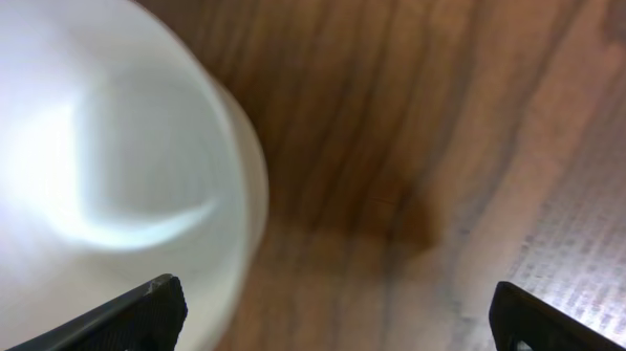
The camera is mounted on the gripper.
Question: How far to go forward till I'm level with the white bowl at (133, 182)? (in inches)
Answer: It's 2.0 in.

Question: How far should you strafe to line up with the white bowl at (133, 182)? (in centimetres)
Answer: I'd say 8.0 cm left.

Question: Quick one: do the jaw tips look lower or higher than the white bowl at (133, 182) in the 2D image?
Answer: The jaw tips are lower in the 2D image.

